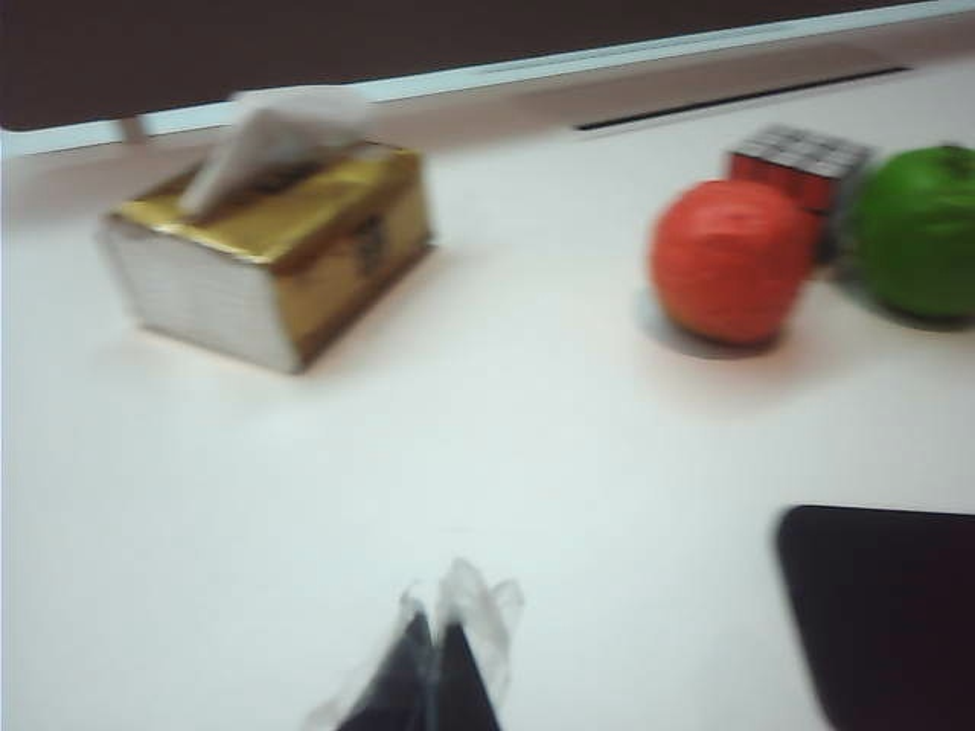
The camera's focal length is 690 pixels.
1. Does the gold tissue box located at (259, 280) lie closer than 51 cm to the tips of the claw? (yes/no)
Yes.
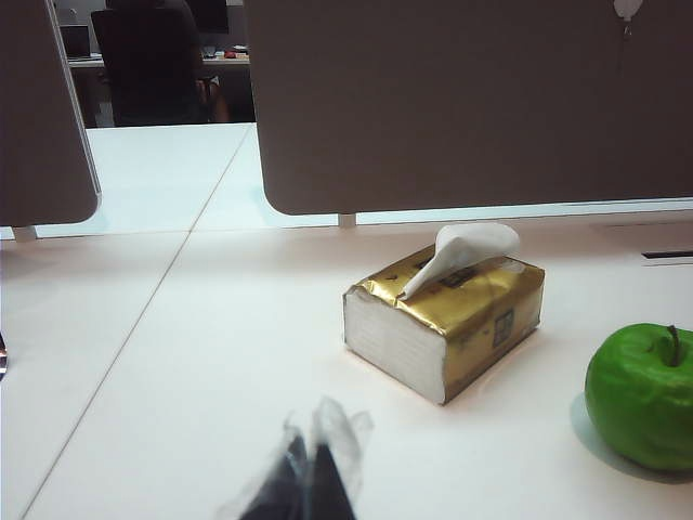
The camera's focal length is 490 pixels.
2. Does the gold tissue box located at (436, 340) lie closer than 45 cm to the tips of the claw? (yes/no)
Yes.
